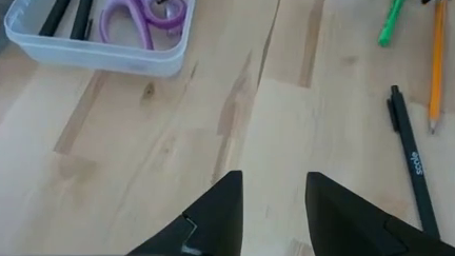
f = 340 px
Compared with the fingertips, the black pen @ 396,101 sits off to the side by 0.120 m to the right.
Measured at the fingertips, my distance to the orange pencil is 0.354 m.
The axial distance from the jaws to the black pen @ 396,101 is 0.185 m.
